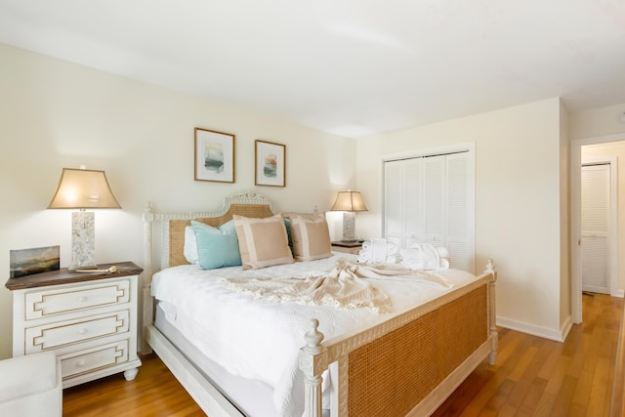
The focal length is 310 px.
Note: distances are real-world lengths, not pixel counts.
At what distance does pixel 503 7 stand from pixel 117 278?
2957 mm

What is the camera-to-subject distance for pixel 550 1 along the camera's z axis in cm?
163

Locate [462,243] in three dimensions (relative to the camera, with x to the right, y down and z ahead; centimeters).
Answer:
(179, 42, 364)

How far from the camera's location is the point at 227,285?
2004 millimetres

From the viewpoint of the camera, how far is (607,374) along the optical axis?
2.31 meters

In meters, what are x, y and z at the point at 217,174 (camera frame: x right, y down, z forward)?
(-0.99, -0.35, 3.16)

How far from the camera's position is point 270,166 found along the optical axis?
3629mm

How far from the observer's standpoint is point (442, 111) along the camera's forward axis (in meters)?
3.41

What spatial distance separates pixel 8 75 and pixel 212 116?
149cm

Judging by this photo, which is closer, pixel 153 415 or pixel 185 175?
pixel 153 415

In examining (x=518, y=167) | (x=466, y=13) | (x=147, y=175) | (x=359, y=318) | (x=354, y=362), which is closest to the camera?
(x=354, y=362)

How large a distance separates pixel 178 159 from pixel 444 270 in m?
2.55

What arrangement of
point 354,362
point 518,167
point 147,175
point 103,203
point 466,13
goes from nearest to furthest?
point 354,362 → point 466,13 → point 103,203 → point 147,175 → point 518,167

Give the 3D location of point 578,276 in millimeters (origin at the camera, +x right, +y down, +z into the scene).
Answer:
(2977, 765, 3414)

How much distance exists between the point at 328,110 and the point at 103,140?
2.17m

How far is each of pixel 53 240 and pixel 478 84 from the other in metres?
3.67

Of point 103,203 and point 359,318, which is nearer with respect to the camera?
point 359,318

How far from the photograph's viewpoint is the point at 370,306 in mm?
1576

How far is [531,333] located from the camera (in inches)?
123

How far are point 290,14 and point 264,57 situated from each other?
1.78ft

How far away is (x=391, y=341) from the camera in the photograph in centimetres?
141

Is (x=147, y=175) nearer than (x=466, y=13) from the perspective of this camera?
No

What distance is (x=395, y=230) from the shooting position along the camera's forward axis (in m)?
4.31
